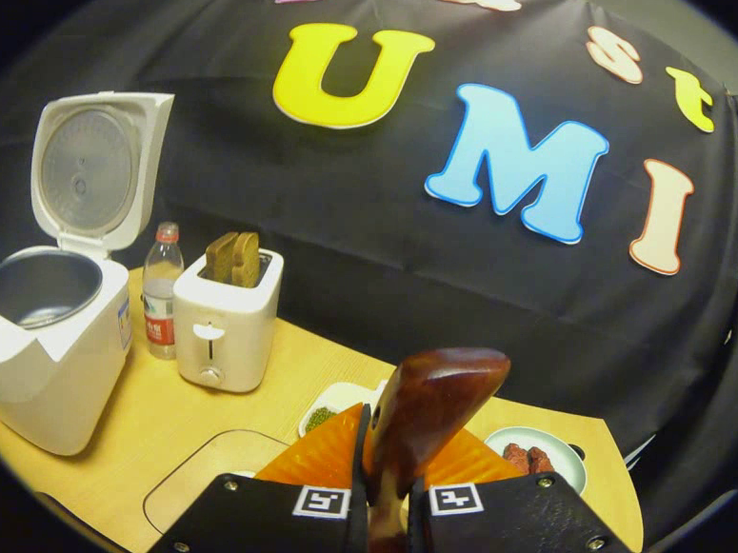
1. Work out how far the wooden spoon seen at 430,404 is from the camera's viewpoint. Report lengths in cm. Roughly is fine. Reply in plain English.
The distance from the camera to the wooden spoon seen at 430,404 is 6 cm.
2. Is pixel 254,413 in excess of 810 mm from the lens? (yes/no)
no
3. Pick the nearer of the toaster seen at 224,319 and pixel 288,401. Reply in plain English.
Depth-wise, of the toaster seen at 224,319 and pixel 288,401, the nearer is the toaster seen at 224,319.
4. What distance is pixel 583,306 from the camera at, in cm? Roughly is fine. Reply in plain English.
In camera coordinates, pixel 583,306 has a depth of 54 cm.
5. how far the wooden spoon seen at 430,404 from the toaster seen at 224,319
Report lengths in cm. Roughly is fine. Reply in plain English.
The distance from the wooden spoon seen at 430,404 to the toaster seen at 224,319 is 29 cm.
